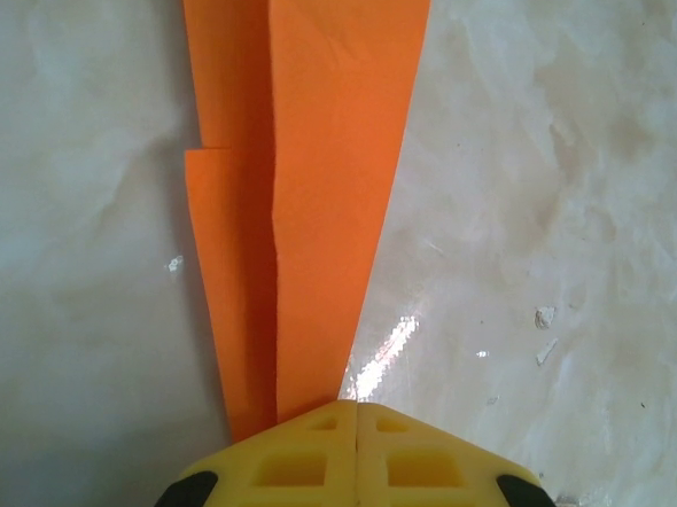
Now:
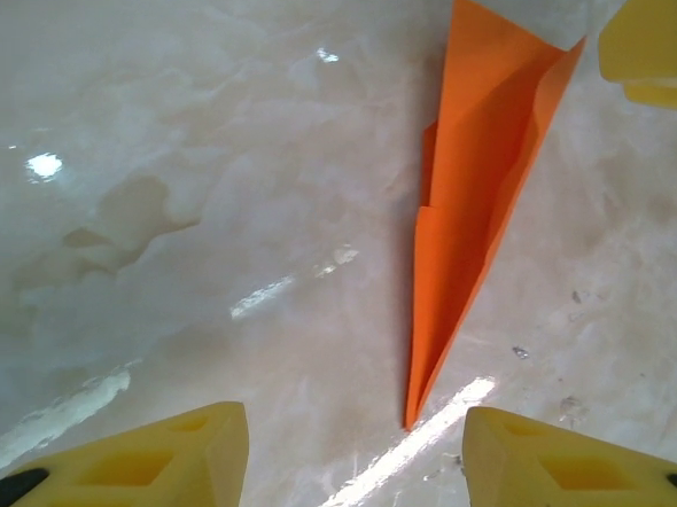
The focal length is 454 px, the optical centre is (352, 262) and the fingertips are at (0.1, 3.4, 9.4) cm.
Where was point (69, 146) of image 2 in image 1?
out of view
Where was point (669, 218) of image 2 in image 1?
[635, 148]
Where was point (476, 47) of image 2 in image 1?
out of view
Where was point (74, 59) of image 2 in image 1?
out of view
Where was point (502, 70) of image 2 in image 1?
out of view
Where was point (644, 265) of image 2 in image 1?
[618, 232]
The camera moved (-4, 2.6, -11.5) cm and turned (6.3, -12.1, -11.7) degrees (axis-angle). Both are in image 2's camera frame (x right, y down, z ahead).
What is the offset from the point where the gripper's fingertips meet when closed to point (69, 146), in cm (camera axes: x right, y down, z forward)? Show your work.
Same point in image 1: out of view, so can't triangulate
Estimated depth: about 15.9 cm
Right of the camera: about -10.1 cm
Down from the camera: about -4.1 cm
From the fingertips = (right, down, depth) - fingertips = (-10.1, -4.1, 15.9) - (0.1, 3.4, 9.4) = (-10.2, -7.5, 6.5) cm
Between the fingers? no
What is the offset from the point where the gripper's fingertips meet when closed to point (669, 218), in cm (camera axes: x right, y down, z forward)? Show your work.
Same point in image 1: (635, 148)
Lens distortion: small
With the camera's turn undone = (635, 148) rotated by (-6.3, 12.1, 11.7) degrees = (800, 264)
Disparity in x = 800 - 669 = 131 px
Pixels from centre = 800 - 352 = 448 px
Depth = (focal length * move right - pixels from centre * move ahead) / disparity = (454 * (-4) - 448 * (-11.5)) / 131 = (-1816 - (-5152)) / 131 = 3336 / 131 = 25.5 cm
Right of the camera: about 18.1 cm
Down from the camera: about -2.5 cm
From the fingertips = (right, down, depth) - fingertips = (18.1, -2.5, 25.5) - (0.1, 3.4, 9.4) = (18.0, -5.9, 16.1) cm
Between the fingers? no
